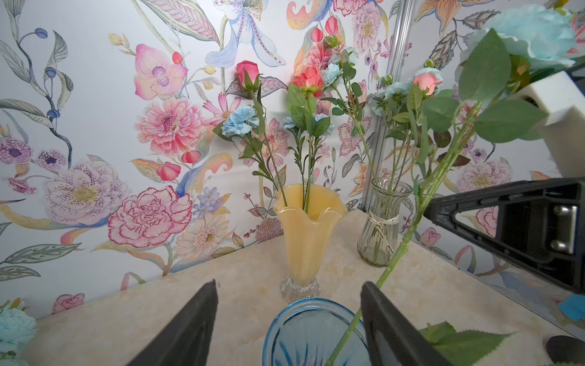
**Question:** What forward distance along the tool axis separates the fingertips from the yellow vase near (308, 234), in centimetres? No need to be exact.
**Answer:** 22 cm

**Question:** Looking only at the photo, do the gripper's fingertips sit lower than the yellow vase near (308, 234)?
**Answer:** yes

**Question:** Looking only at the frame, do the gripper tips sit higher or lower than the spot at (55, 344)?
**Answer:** higher

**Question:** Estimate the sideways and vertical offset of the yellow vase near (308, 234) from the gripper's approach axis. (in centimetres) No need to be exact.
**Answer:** right: 3 cm / down: 16 cm

